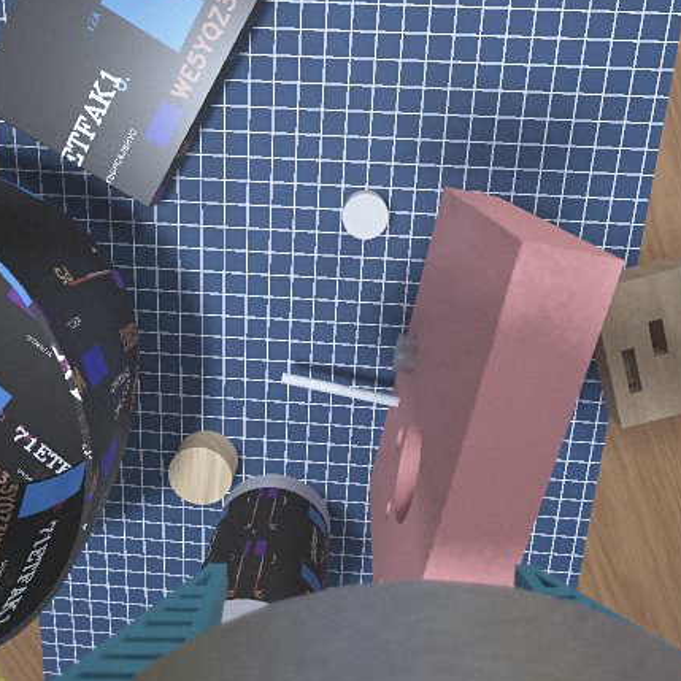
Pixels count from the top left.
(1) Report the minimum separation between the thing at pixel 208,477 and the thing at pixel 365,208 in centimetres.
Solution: 15
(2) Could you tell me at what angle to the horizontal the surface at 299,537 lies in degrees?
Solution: 90
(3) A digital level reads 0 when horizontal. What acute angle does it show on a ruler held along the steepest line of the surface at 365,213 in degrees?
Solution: 0
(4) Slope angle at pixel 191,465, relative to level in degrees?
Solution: 0
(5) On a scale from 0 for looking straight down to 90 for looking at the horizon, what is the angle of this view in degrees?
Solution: 19
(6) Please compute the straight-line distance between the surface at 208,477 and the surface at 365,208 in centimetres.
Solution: 18
